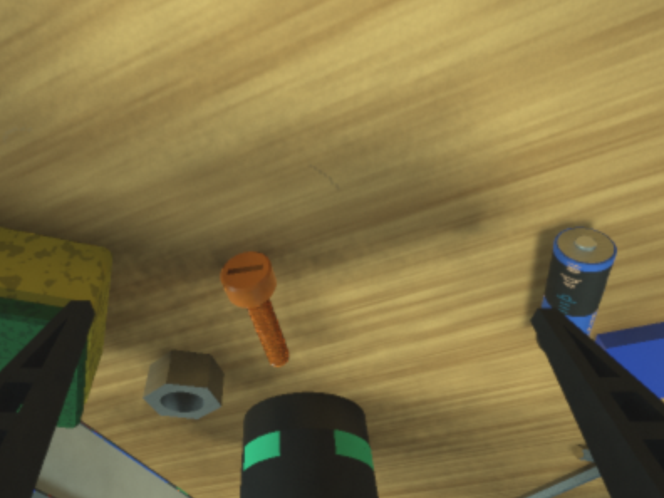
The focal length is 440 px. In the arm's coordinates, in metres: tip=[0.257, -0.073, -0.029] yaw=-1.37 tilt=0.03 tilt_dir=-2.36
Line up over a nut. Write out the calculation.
Nut: pixel (185, 378)
Where the gripper would land: (307, 235)
Gap right in the image ≈ -0.041 m
Gap up in the image ≈ -0.061 m
Image right, in the arm's axes = (cos(yaw), sin(yaw)) = (cos(-1.37), sin(-1.37)) = (0.199, -0.980)
Image up, in the arm's axes = (-sin(yaw), cos(yaw)) = (0.980, 0.199)
Move = gap right × image right + gap up × image up = -0.041 × (0.199, -0.980) + (-0.061) × (0.980, 0.199) = (-0.068, 0.028) m
New position = tip + move = (0.257, -0.073) + (-0.068, 0.028) = (0.189, -0.045) m
Distance to move = √((-0.068)² + 0.028²) = 0.074 m
Lined up to begin with (within 0.02 m)? 0.074 ≥ 0.02, so no
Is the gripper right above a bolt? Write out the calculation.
Bolt: pixel (254, 289)
Where the gripper would land: (307, 235)
Gap right in the image ≈ -0.015 m
Gap up in the image ≈ -0.006 m
Image right, in the arm's axes = (cos(yaw), sin(yaw)) = (cos(-1.37), sin(-1.37)) = (0.199, -0.980)
Image up, in the arm's axes = (-sin(yaw), cos(yaw)) = (0.980, 0.199)
Move = gap right × image right + gap up × image up = -0.015 × (0.199, -0.980) + (-0.006) × (0.980, 0.199) = (-0.009, 0.014) m
New position = tip + move = (0.257, -0.073) + (-0.009, 0.014) = (0.248, -0.059) m
Distance to move = √((-0.009)² + 0.014²) = 0.017 m
Lined up (within 0.02 m)? 0.017 < 0.02, so yes
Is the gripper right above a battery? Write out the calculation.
Battery: pixel (579, 275)
Where the gripper would land: (307, 235)
Gap right in the image ≈ 0.074 m
Gap up in the image ≈ -0.002 m
Image right, in the arm's axes = (cos(yaw), sin(yaw)) = (cos(-1.37), sin(-1.37)) = (0.199, -0.980)
Image up, in the arm's axes = (-sin(yaw), cos(yaw)) = (0.980, 0.199)
Move = gap right × image right + gap up × image up = 0.074 × (0.199, -0.980) + (-0.002) × (0.980, 0.199) = (0.013, -0.073) m
New position = tip + move = (0.257, -0.073) + (0.013, -0.073) = (0.270, -0.146) m
Distance to move = √(0.013² + (-0.073)²) = 0.074 m
Lined up (within 0.02 m)? 0.074 ≥ 0.02, so no
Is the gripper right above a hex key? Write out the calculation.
Hex key: pixel (560, 482)
Where the gripper would land: (307, 235)
Gap right in the image ≈ 0.160 m
Gap up in the image ≈ -0.198 m
Image right, in the arm's axes = (cos(yaw), sin(yaw)) = (cos(-1.37), sin(-1.37)) = (0.199, -0.980)
Image up, in the arm's axes = (-sin(yaw), cos(yaw)) = (0.980, 0.199)
Move = gap right × image right + gap up × image up = 0.160 × (0.199, -0.980) + (-0.198) × (0.980, 0.199) = (-0.162, -0.196) m
New position = tip + move = (0.257, -0.073) + (-0.162, -0.196) = (0.095, -0.269) m
Distance to move = √((-0.162)² + (-0.196)²) = 0.254 m
Lined up (within 0.02 m)? 0.254 ≥ 0.02, so no
